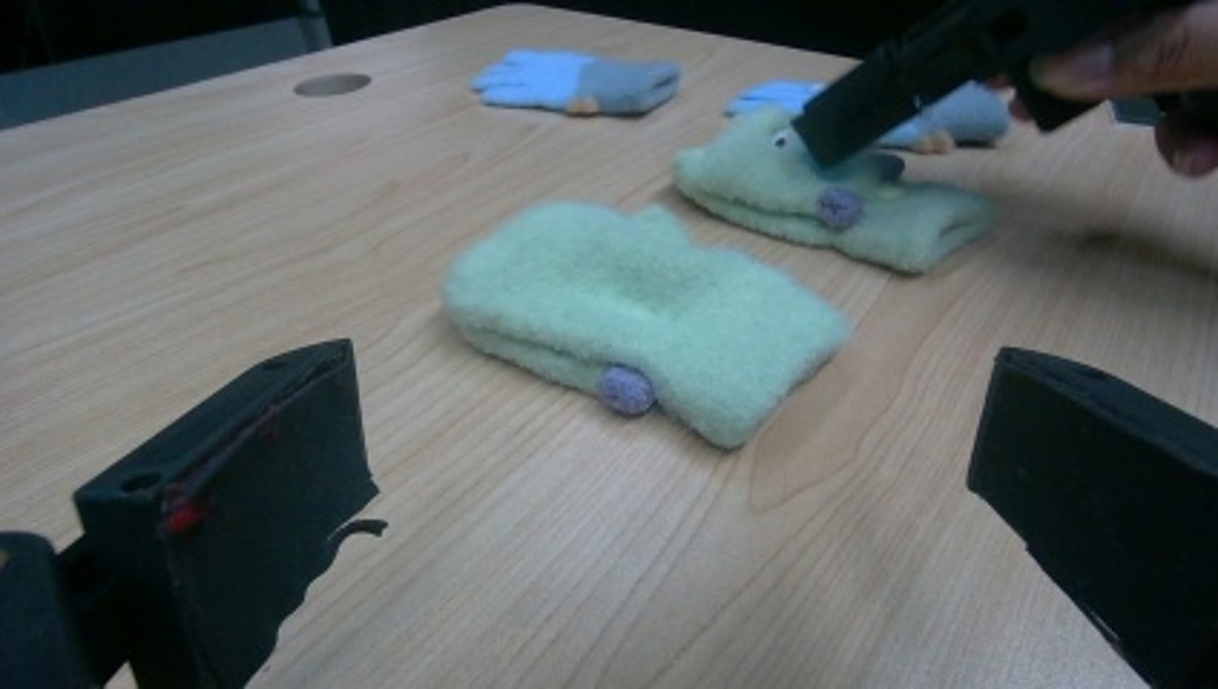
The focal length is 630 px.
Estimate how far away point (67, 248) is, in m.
0.255
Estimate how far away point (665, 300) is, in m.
0.184
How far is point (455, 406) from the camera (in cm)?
18.0
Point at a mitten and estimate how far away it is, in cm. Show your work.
Position in the image: (570, 81)
Edges: (475, 77), (676, 89)
Apparent size = √((676 - 475)² + (89 - 77)²) = 201 px
True size ≈ 13.0 cm
Distance from the camera = focal length · true size / apparent size = 630 · 13.0 / 201 = 40.7 cm
